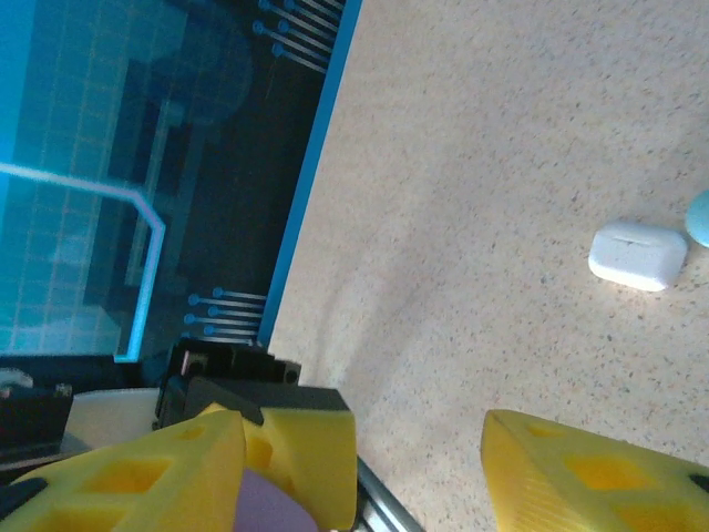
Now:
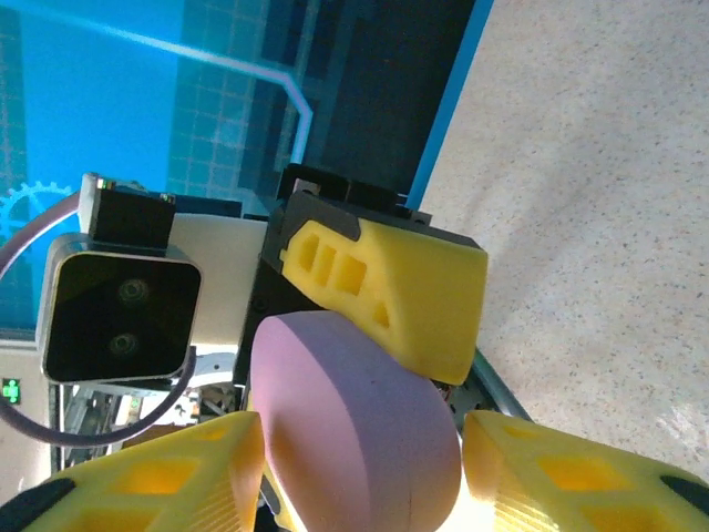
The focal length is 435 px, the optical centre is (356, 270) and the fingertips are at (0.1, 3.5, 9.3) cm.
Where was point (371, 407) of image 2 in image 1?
out of view
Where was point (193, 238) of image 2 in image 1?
[83, 418]
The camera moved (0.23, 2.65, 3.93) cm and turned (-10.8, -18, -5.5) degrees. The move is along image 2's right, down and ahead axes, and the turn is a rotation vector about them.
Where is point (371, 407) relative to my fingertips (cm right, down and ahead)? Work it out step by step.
Match in image 1: out of view, so can't triangulate
Estimated depth ~ 7.8 cm
Right of the camera = (x - centre x) * depth / focal length = (371 - 356) * 7.8 / 435 = 0.3 cm
Down from the camera = (y - centre y) * depth / focal length = (407 - 270) * 7.8 / 435 = 2.5 cm
From the fingertips = (right, down, depth) - fingertips = (0.3, 2.5, 7.8) - (0.1, 3.5, 9.3) = (0.2, -1.0, -1.5) cm
Between the fingers? maybe
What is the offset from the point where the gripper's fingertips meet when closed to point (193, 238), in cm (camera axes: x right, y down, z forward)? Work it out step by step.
Match in image 1: (83, 418)
Lens distortion: small
Without the rotation = (83, 418) rotated by (10.8, 18, 5.5) degrees = (246, 302)
Disparity in y = 302 - 238 = 64 px
Pixels from centre = 302 - 270 = 32 px
Depth = (focal length * move down - pixels from centre * move ahead) / disparity = (435 * 2.65 - 32 * 3.93) / 64 = (1152.75 - 125.76) / 64 = 1026.99 / 64 = 16.0 cm
Right of the camera = (x - centre x) * depth / focal length = (193 - 356) * 16.0 / 435 = -6.0 cm
Down from the camera = (y - centre y) * depth / focal length = (238 - 270) * 16.0 / 435 = -1.2 cm
From the fingertips = (right, down, depth) - fingertips = (-6.0, -1.2, 16.0) - (0.1, 3.5, 9.3) = (-6.1, -4.7, 6.7) cm
Between the fingers? no
